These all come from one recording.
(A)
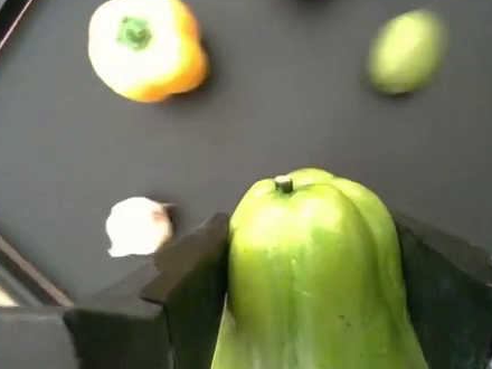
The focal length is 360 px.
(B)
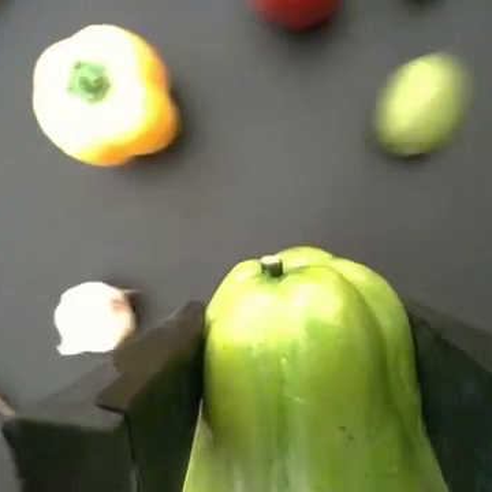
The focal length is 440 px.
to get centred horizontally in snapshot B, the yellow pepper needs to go right.
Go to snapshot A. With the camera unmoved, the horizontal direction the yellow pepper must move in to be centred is right.
